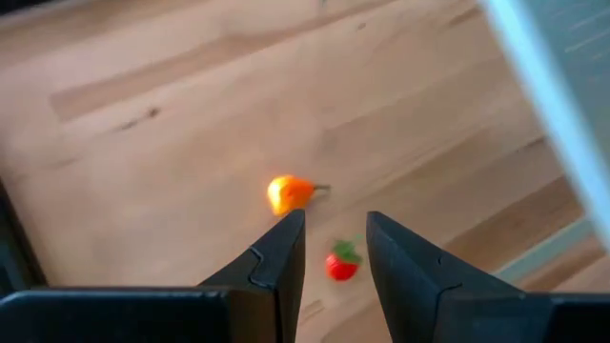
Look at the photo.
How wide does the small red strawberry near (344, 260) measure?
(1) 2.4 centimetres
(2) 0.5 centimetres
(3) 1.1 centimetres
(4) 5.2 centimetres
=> (1) 2.4 centimetres
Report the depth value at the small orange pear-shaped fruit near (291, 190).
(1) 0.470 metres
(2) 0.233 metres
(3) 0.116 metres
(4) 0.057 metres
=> (2) 0.233 metres
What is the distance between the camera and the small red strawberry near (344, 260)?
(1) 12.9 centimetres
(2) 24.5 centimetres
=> (2) 24.5 centimetres
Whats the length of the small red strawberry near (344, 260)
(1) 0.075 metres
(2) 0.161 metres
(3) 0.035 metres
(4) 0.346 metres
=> (3) 0.035 metres
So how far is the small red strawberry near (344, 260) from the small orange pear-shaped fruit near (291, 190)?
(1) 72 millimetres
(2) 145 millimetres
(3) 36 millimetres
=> (1) 72 millimetres
